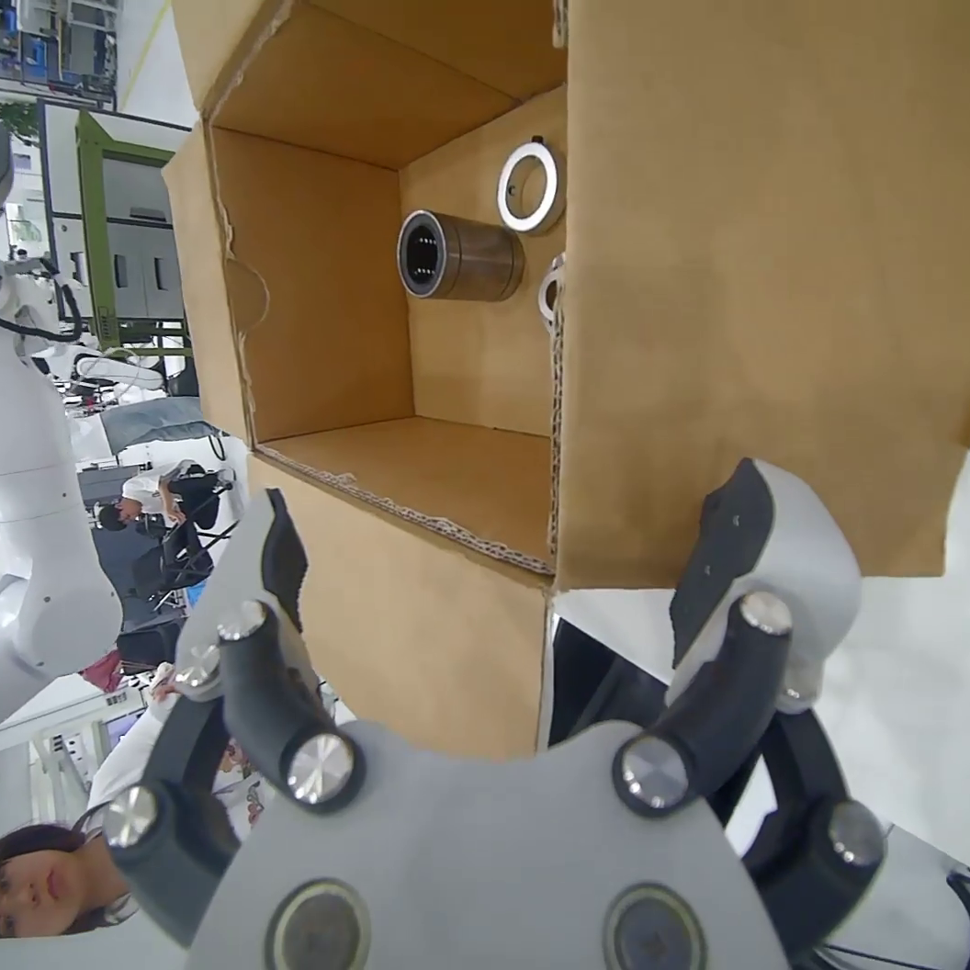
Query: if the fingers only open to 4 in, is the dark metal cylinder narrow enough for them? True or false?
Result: true
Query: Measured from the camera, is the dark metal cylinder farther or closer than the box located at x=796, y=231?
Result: farther
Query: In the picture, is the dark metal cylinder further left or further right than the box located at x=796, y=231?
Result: left
